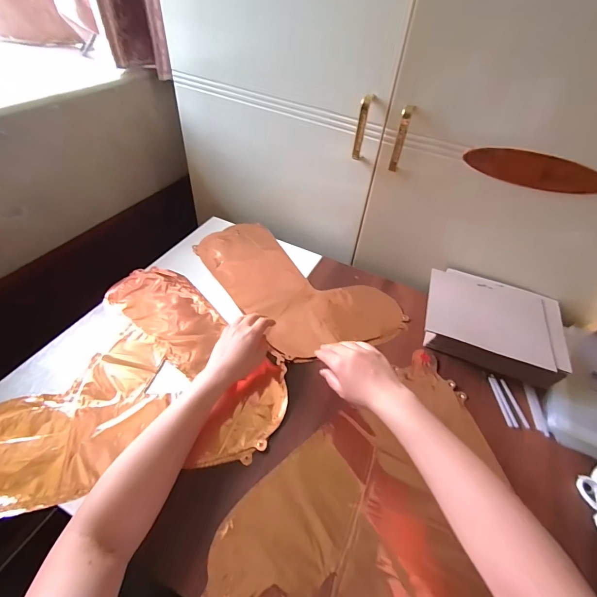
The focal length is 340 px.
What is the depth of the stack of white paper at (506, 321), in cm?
59.2
